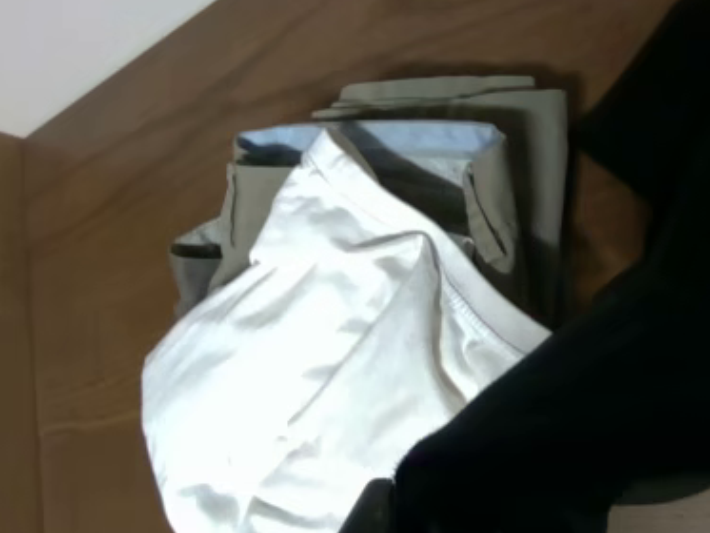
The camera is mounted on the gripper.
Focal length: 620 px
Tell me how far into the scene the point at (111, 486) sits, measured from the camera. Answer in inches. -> 23.6 inches
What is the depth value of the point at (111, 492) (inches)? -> 23.6 inches
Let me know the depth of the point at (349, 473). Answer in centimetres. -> 30.7 centimetres
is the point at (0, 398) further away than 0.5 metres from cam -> yep
